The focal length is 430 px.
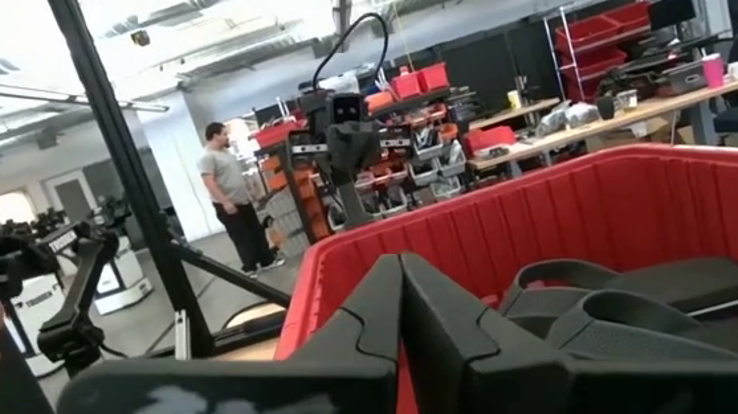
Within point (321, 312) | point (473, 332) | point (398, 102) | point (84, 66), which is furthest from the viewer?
point (398, 102)

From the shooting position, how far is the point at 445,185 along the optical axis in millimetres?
2402

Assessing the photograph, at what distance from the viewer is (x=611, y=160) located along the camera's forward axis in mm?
525

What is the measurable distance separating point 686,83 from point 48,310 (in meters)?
4.874

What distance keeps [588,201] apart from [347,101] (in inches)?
13.77

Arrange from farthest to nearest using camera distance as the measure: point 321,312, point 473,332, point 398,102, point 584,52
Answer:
1. point 584,52
2. point 398,102
3. point 321,312
4. point 473,332

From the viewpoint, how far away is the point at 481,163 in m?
2.318

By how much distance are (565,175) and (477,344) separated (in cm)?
52.2

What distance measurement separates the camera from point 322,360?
0.186ft

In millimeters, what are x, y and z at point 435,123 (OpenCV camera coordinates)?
(365, -464, 2368)

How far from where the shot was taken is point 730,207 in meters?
0.400

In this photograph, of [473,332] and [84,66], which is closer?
[473,332]

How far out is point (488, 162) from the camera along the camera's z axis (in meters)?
2.311

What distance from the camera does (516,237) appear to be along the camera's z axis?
21.10 inches

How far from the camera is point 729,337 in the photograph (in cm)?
34.2

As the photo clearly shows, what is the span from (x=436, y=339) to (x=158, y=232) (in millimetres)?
802

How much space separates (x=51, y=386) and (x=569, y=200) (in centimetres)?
368.9

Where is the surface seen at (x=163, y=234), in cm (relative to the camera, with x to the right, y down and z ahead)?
(-37.9, 5.1, 77.0)

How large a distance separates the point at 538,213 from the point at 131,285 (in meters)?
5.031

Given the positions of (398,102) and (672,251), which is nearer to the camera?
(672,251)

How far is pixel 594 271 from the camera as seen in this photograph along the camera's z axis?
1.518 ft

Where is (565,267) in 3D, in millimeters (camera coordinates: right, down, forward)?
(217, 67, 480)

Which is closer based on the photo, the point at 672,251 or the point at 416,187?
the point at 672,251
